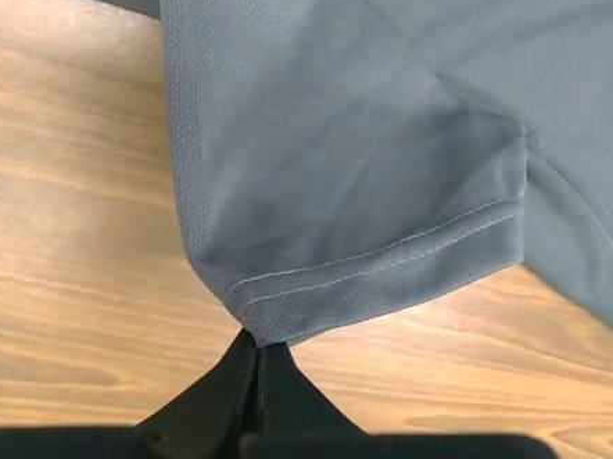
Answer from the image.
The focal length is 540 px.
Which sits in front relative to the camera, pixel (x=523, y=343) or pixel (x=158, y=226)? Pixel (x=158, y=226).
What's the range from the camera to pixel (x=387, y=426)? Approximately 27.9 centimeters.
Report the depth value at pixel (x=33, y=250). Approximately 20.6 centimeters.
